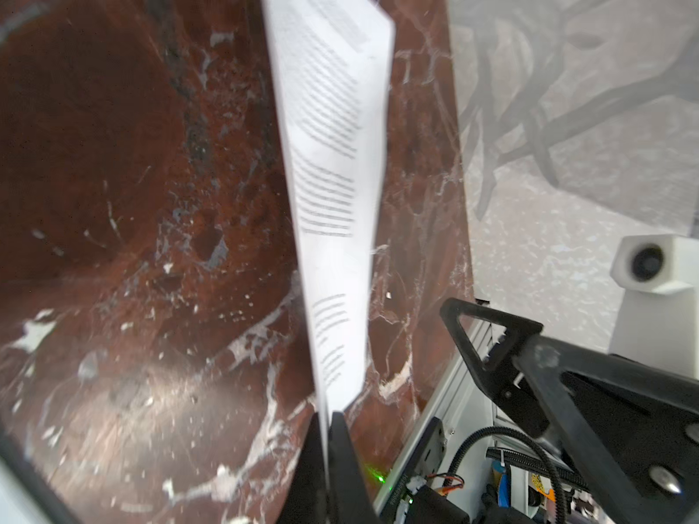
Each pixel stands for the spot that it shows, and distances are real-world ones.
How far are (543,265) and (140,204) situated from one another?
487 mm

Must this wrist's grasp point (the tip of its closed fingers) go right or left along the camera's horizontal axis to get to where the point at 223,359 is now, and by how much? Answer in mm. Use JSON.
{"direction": "left", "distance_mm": 65}

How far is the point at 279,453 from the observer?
0.667 feet

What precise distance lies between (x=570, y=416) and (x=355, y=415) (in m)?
0.176

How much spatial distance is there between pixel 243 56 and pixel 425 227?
231 mm

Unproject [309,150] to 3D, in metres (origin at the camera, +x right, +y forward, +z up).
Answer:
(-0.027, 0.193, 0.069)

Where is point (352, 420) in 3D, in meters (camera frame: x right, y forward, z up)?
(0.002, 0.264, -0.132)

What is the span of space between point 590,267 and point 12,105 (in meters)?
0.537

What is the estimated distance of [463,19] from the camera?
35.2 cm

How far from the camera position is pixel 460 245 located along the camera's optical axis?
1.327 ft

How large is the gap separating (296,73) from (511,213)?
0.364m

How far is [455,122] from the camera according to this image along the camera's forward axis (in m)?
0.353

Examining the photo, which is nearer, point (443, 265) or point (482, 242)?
point (443, 265)

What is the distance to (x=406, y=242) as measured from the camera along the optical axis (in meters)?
0.301

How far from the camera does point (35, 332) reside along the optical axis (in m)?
0.104

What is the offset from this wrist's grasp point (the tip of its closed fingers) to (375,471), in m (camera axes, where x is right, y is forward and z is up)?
(0.034, 0.212, -0.151)

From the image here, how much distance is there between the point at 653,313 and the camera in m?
0.185

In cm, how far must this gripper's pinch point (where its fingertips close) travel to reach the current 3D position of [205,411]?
10.1

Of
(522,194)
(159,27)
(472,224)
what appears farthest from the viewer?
(472,224)

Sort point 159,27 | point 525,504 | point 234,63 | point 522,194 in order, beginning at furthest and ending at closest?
point 525,504 → point 522,194 → point 234,63 → point 159,27

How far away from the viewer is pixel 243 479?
7.22 inches

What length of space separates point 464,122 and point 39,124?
1.401 ft

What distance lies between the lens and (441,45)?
0.311 metres

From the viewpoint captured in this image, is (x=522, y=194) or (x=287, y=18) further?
(x=522, y=194)

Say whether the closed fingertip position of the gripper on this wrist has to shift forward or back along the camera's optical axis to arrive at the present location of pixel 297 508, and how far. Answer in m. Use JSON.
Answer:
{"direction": "back", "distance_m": 0.035}

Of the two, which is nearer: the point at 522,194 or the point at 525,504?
the point at 522,194

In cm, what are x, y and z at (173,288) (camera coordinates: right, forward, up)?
(-8.7, 14.0, -1.2)
